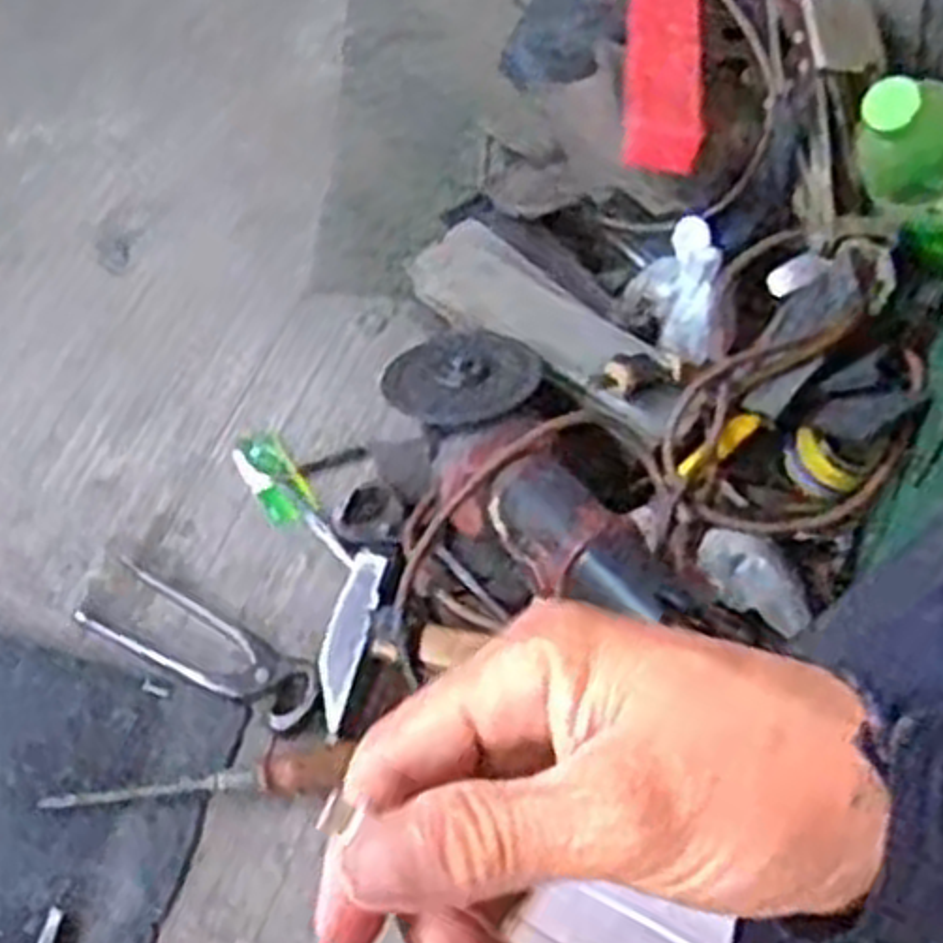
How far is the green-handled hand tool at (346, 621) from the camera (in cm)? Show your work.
Edge pixels: (242, 439), (343, 738)
True size parallel to the image plane ≈ 19.8 cm
Size in the image = sqrt((343 - 242)^2 + (738 - 439)^2) = 316 px
Focal length ≈ 1370 px
Distance from the camera = focal length * true size / size in the image = 1370 * 19.8 / 316 = 85.8 cm
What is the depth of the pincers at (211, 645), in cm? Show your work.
Edge pixels: (86, 579), (315, 710)
True size parallel to the image plane ≈ 16.1 cm
Size in the image = sqrt((315 - 86)^2 + (710 - 579)^2) = 264 px
Distance from the camera = focal length * true size / size in the image = 1370 * 16.1 / 264 = 83.5 cm
